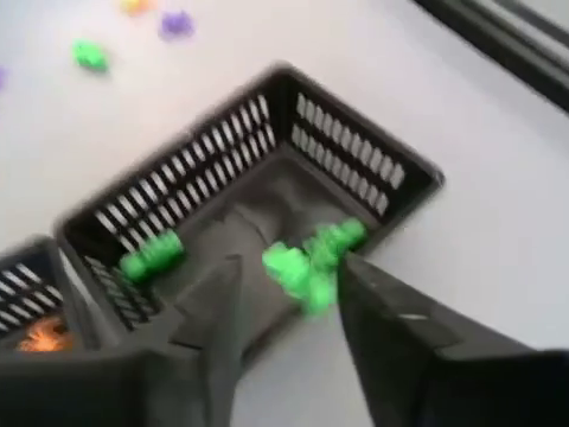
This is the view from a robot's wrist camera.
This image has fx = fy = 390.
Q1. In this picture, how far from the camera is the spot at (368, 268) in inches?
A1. Around 3.8 inches

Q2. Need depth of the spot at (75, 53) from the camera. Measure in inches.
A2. Around 12.4 inches

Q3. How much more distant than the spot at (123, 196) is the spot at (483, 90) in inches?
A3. Around 3.3 inches

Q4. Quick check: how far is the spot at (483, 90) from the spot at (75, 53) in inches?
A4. Around 12.8 inches

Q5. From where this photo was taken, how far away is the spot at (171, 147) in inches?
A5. Around 7.9 inches

